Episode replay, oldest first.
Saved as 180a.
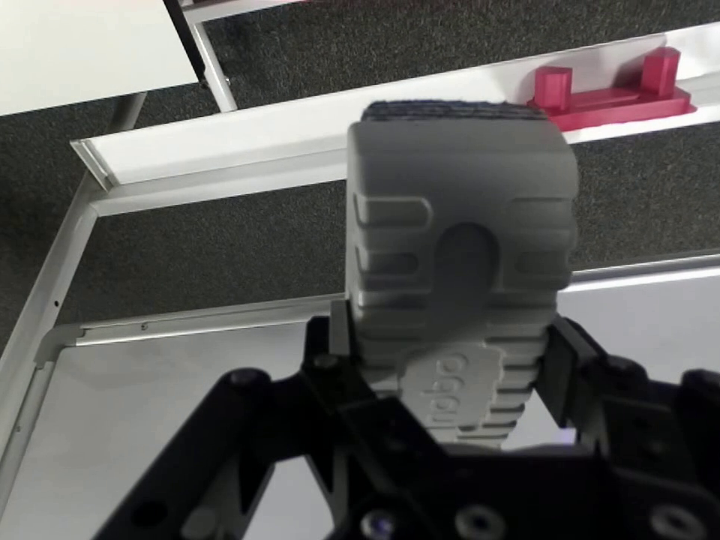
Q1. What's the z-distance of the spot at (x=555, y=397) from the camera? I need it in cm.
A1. Maybe 14.9 cm.

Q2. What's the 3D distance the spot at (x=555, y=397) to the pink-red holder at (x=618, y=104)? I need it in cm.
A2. About 43.6 cm, straight-line.

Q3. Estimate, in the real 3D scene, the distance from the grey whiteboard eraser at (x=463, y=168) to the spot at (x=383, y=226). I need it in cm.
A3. The distance is about 2.4 cm.

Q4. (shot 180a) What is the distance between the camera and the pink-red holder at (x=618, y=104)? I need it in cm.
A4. Close to 49.2 cm.

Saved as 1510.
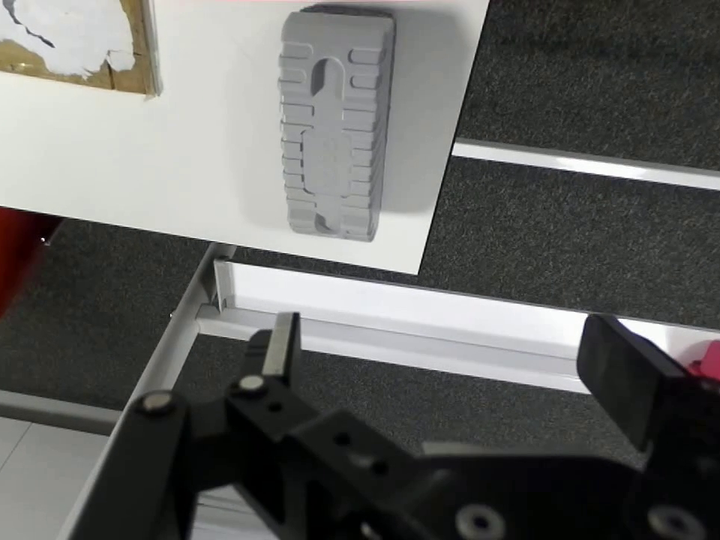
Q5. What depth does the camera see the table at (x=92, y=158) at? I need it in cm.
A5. It's 37.0 cm away.

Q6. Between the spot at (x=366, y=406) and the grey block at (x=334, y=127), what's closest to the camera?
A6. the grey block at (x=334, y=127)

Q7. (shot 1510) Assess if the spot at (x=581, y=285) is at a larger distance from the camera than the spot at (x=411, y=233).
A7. yes

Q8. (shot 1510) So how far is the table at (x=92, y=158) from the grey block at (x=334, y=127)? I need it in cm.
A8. Approximately 20.8 cm.

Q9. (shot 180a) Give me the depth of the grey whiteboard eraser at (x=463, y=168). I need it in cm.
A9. Close to 12.5 cm.

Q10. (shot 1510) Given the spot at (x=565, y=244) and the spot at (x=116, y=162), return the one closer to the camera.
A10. Closer: the spot at (x=116, y=162)

